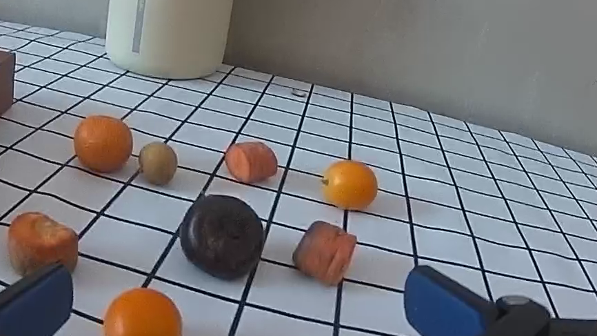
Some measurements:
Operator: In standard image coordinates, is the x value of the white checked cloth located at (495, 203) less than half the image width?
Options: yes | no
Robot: no
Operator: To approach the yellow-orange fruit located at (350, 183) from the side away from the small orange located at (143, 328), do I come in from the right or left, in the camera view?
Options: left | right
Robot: right
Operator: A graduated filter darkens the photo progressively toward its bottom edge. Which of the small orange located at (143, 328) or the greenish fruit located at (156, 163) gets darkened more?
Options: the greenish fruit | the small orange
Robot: the small orange
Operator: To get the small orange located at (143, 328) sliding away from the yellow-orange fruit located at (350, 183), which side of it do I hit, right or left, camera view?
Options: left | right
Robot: right
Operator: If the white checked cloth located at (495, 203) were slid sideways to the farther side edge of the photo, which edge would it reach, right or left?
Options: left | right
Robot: left
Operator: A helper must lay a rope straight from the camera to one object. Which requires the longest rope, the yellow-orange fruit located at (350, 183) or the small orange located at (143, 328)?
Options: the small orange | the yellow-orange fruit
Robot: the yellow-orange fruit
